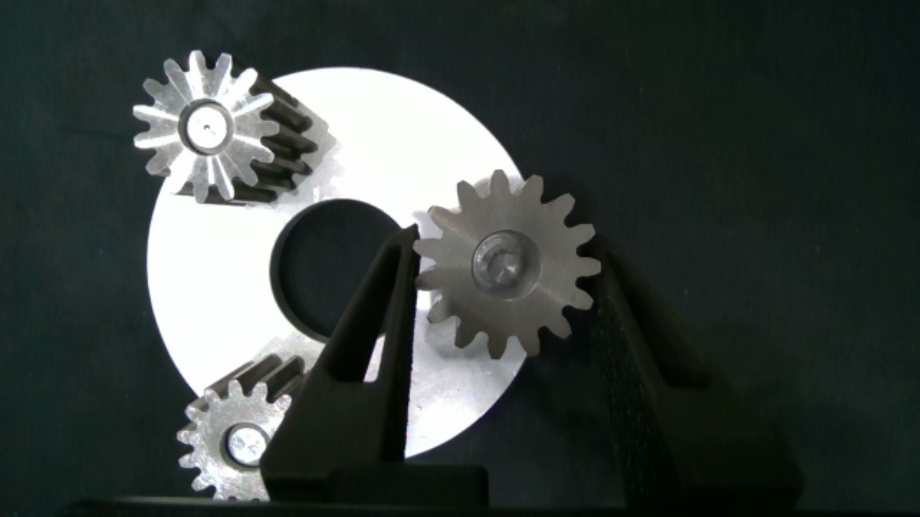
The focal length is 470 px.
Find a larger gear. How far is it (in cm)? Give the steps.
Pixel: (227, 122)
Endpoints: (176, 193), (262, 78)
Apparent size = √((262 - 176)² + (193 - 78)²) = 144 px
Actual size ≈ 4.0 cm
Depth = focal length · actual size / apparent size = 470 · 4.0 / 144 = 13.1 cm
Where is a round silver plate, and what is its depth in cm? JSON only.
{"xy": [413, 145], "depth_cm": 15.2}
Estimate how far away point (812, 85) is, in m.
0.16
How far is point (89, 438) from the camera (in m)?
0.17
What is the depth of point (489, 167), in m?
0.15
